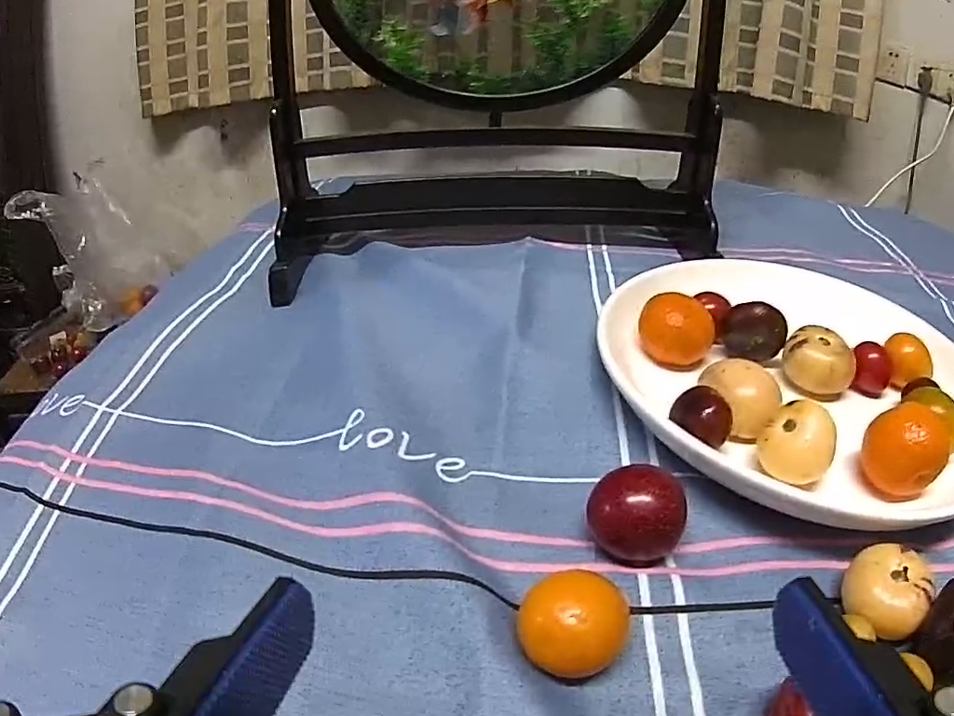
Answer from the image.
| the glossy round red fruit at (636, 504) measured width (m) | 0.039 |
| the round orange fruit at (575, 614) measured width (m) | 0.036 |
| shallower of the glossy round red fruit at (636, 504) and the round orange fruit at (575, 614) | round orange fruit |
| viewer distance to the dark purple fruit at (704, 412) (m) | 0.249 |
